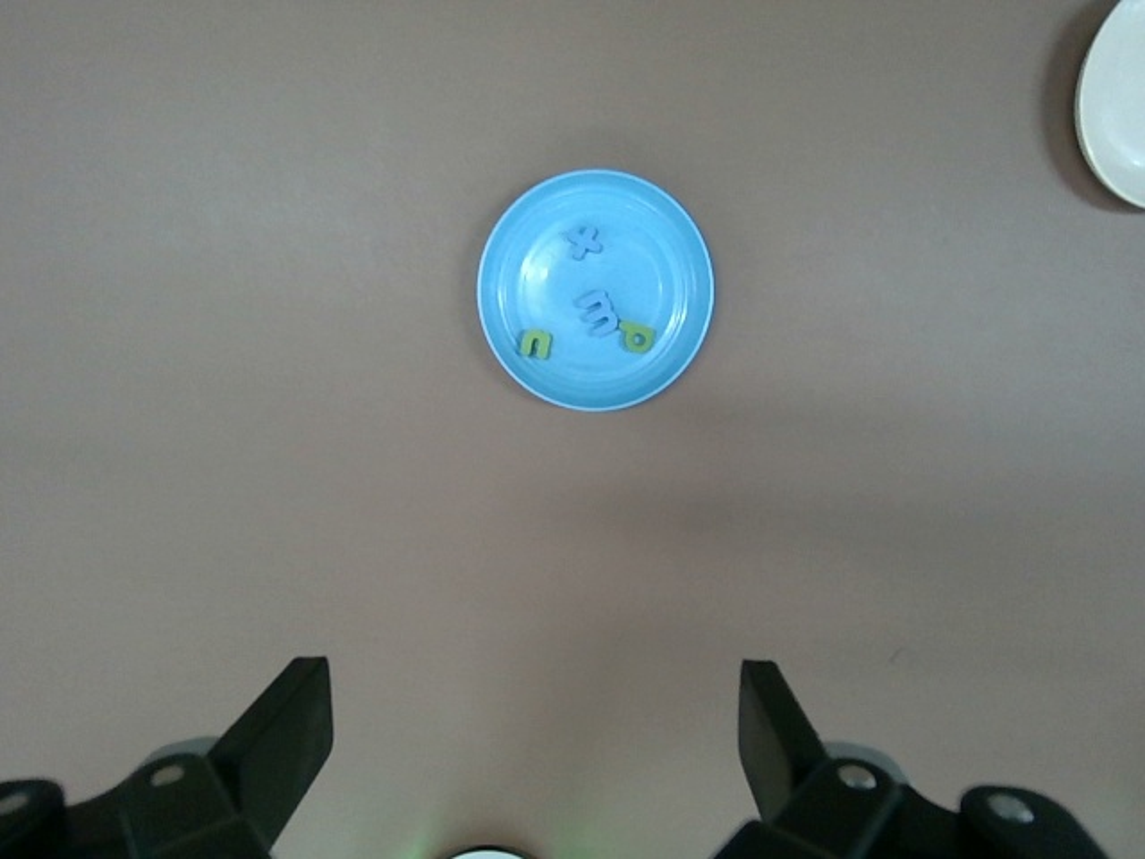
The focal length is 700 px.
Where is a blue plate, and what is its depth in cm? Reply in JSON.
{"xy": [594, 278], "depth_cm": 60.0}
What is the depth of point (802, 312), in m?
0.622
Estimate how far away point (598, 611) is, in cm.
66.6
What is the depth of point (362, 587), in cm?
64.6
